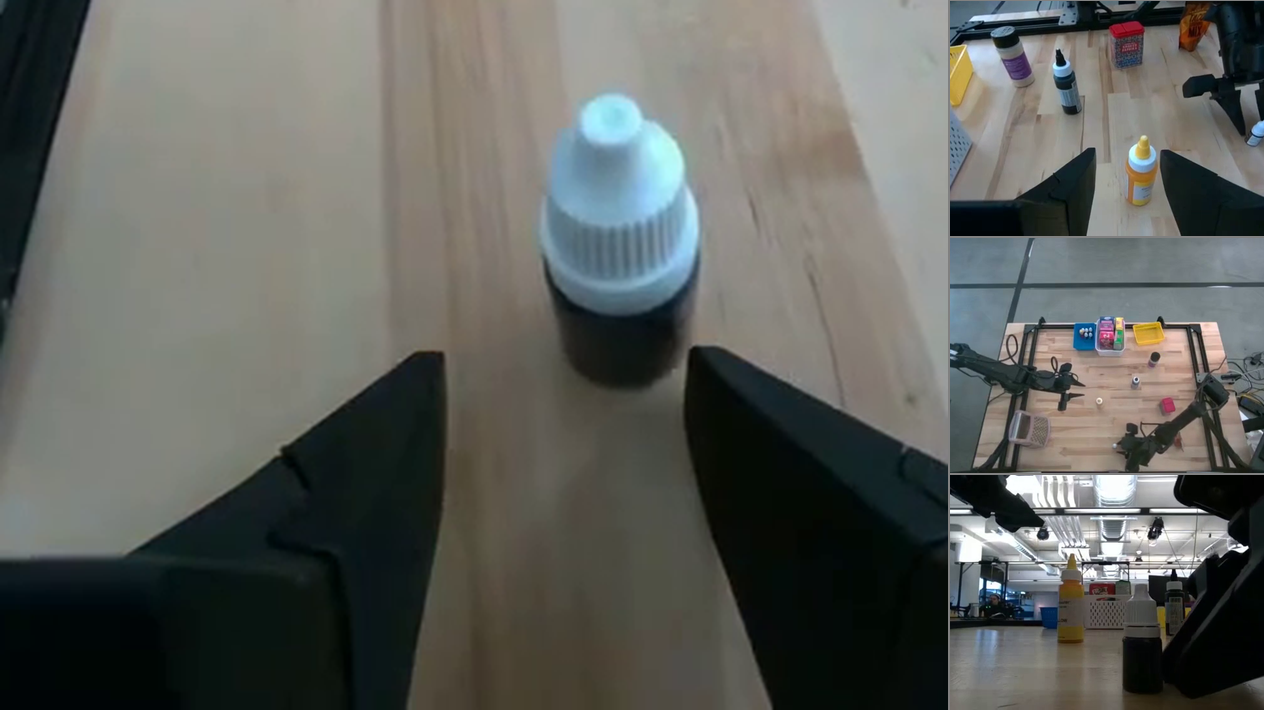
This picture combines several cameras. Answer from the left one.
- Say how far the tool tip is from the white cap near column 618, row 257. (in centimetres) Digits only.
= 3.2
